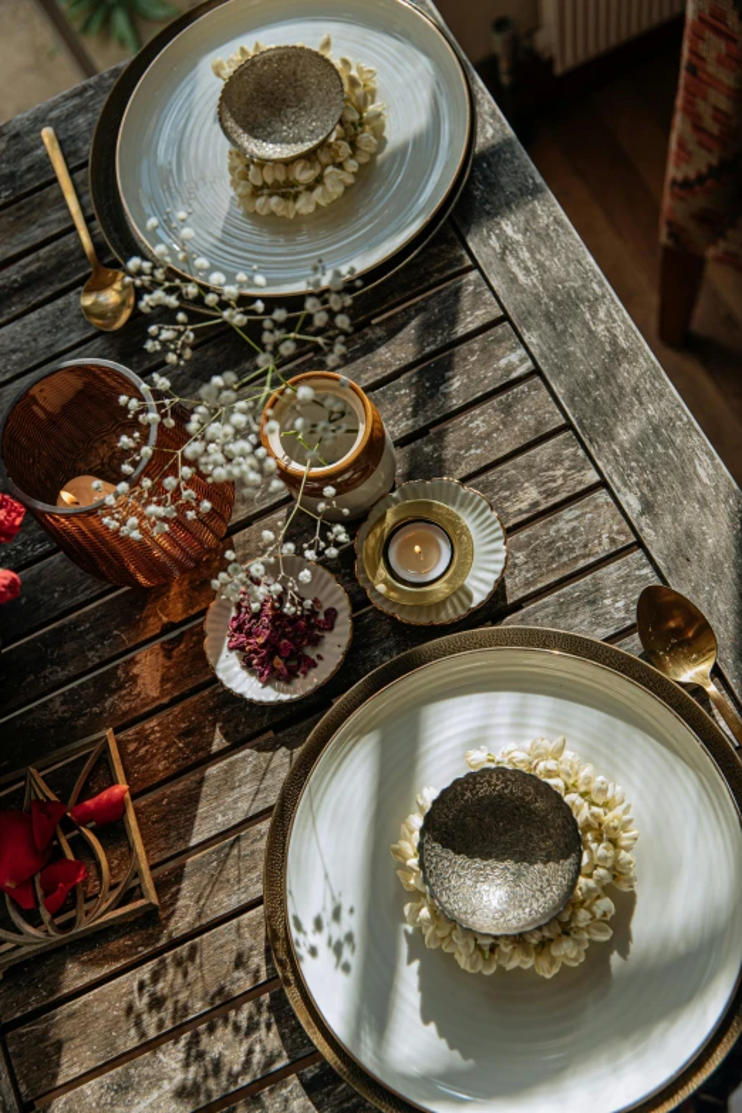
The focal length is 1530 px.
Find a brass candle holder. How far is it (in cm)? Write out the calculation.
Location: (381, 552)
Edge pixels: (366, 570), (471, 533)
Apparent size = sqrt((471 - 366)^2 + (570 - 533)^2) = 111 px
True size: about 6.6 cm
Distance = focal length * true size / apparent size = 1530 * 6.6 / 111 = 91.0 cm
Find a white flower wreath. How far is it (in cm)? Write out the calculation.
Location: (590, 889)
Edge pixels: (454, 954), (616, 786)
Apparent size = sqrt((616 - 454)^2 + (954 - 786)^2) = 233 px
True size: about 12.5 cm
Distance = focal length * true size / apparent size = 1530 * 12.5 / 233 = 82.1 cm
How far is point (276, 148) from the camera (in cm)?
94.6
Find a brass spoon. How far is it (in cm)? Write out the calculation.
Location: (103, 280)
Edge pixels: (46, 128), (117, 327)
Apparent size = sqrt((117 - 46)^2 + (327 - 128)^2) = 211 px
True size: about 13.9 cm
Distance = focal length * true size / apparent size = 1530 * 13.9 / 211 = 100.8 cm
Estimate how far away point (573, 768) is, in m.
0.827
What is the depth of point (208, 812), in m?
0.908
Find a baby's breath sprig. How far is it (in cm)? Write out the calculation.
Location: (226, 402)
Edge pixels: (186, 212), (215, 587)
Apparent size = sqrt((215 - 186)^2 + (587 - 212)^2) = 376 px
True size: about 21.2 cm
Distance = focal length * true size / apparent size = 1530 * 21.2 / 376 = 86.3 cm
